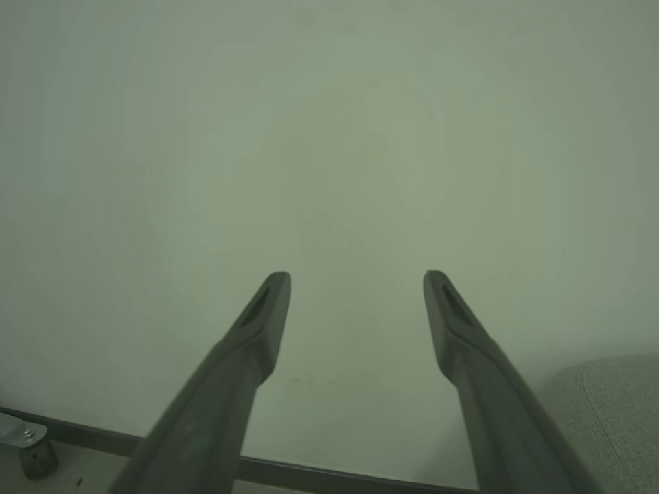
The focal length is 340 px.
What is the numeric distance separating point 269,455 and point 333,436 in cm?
11.8

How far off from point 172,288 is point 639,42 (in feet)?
1.720

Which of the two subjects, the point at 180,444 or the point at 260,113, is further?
the point at 260,113

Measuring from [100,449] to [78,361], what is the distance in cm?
18.0

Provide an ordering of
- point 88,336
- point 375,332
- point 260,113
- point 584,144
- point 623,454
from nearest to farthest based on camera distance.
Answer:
point 623,454, point 584,144, point 260,113, point 375,332, point 88,336

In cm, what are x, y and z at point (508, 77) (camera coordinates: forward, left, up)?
(27.5, -14.8, 14.1)

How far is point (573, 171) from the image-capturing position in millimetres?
279

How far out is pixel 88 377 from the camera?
550 mm

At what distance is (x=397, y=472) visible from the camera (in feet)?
1.482

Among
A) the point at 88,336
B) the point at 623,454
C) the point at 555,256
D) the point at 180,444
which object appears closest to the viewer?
the point at 180,444

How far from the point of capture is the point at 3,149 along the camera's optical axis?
0.452 m

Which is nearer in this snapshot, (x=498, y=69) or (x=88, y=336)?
(x=498, y=69)

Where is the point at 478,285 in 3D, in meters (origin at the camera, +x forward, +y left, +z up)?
(0.336, -0.155, -0.040)

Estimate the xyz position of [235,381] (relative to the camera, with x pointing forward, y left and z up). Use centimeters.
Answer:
(7.9, 2.1, -3.1)

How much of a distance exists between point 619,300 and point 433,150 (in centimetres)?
23.6

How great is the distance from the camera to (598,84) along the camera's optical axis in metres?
0.256

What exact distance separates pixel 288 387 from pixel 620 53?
0.487 meters

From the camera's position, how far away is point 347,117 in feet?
1.063

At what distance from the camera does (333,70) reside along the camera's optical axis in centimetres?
31.5

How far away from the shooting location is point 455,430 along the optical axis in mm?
401

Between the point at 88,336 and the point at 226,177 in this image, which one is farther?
the point at 88,336

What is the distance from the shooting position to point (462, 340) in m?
0.080

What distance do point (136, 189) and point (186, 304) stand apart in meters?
0.147
